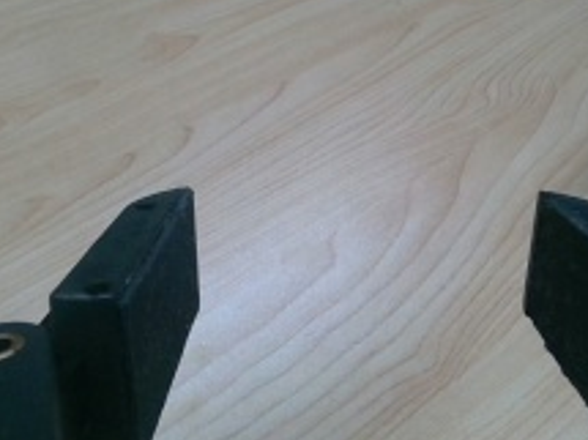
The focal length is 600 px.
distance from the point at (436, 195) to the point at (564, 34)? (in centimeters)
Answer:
19.1 centimeters.
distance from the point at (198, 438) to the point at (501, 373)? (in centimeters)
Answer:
12.6 centimeters.
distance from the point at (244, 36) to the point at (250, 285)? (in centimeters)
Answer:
17.1 centimeters.
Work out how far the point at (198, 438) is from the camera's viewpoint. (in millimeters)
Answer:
221 millimeters.
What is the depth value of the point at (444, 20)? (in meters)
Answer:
0.393 meters.
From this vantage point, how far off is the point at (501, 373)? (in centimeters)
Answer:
24.9 centimeters.
